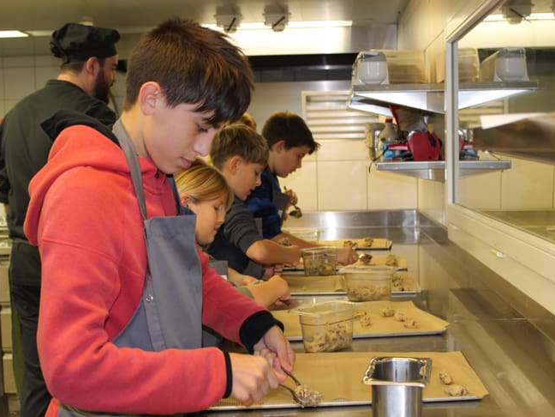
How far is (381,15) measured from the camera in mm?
4017

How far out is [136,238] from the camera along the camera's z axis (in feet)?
2.81

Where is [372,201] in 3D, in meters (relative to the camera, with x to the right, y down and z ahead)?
(0.61, -0.05, 4.25)

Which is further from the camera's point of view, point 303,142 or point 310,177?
point 310,177

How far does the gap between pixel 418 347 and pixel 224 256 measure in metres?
0.97

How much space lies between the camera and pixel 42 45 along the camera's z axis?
438 cm

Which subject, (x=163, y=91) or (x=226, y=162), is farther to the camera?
(x=226, y=162)

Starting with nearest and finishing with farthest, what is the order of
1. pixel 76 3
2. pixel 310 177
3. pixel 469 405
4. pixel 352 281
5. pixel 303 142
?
pixel 469 405 → pixel 352 281 → pixel 303 142 → pixel 76 3 → pixel 310 177

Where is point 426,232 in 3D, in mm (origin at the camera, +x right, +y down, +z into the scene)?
(791, 130, 3565)

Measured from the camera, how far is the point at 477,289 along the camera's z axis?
1.93 metres

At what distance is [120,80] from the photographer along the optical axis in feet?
14.7

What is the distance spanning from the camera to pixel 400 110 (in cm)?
287

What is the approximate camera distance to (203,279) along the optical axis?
3.79 ft

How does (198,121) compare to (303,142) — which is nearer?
(198,121)

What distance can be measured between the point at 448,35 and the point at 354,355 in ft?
3.57

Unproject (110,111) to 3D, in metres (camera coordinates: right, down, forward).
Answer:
(-0.52, -0.30, 2.10)

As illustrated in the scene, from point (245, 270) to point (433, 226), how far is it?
4.40 feet

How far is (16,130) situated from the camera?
6.87 ft

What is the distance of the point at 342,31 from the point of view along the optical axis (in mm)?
4272

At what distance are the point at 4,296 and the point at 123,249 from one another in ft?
9.06

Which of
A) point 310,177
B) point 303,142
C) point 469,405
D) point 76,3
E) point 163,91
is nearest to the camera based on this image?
point 163,91

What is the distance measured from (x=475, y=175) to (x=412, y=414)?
986 mm

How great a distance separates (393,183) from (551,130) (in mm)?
3254
